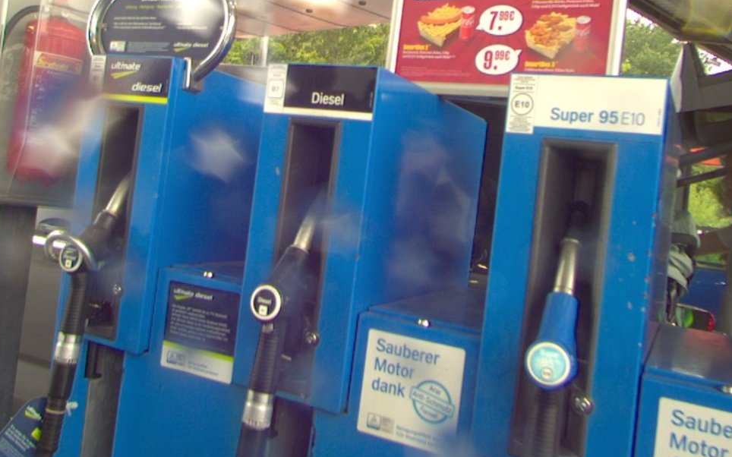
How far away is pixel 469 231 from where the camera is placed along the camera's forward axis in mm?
1664

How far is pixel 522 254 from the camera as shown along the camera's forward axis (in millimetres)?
2309

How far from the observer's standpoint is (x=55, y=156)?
5.60 feet

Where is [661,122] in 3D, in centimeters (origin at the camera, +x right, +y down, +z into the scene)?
(53, -19, 141)

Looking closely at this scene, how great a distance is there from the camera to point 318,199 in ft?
6.23

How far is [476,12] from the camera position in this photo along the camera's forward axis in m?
1.46

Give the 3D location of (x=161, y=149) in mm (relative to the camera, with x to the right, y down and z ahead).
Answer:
(-383, -142, 1360)

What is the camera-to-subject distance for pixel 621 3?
4.46ft

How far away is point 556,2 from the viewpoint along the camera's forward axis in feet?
4.59

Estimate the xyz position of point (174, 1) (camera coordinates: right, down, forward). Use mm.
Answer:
(-373, -424, 1394)

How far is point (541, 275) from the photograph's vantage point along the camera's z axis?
2387mm

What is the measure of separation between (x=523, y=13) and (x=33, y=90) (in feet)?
3.61

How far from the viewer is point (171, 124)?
1.32 meters

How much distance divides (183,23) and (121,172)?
764mm

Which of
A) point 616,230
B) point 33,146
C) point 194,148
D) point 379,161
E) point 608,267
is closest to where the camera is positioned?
point 379,161

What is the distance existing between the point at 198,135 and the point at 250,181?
0.75 ft

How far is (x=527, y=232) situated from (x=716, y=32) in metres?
14.5

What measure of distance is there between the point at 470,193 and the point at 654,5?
1.51ft

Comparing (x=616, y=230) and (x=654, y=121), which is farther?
(x=616, y=230)

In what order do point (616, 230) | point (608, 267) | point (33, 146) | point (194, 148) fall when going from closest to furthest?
point (194, 148) < point (33, 146) < point (608, 267) < point (616, 230)

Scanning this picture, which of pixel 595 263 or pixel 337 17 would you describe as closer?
pixel 595 263

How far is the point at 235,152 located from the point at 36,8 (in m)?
0.69

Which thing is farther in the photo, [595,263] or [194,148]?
[595,263]
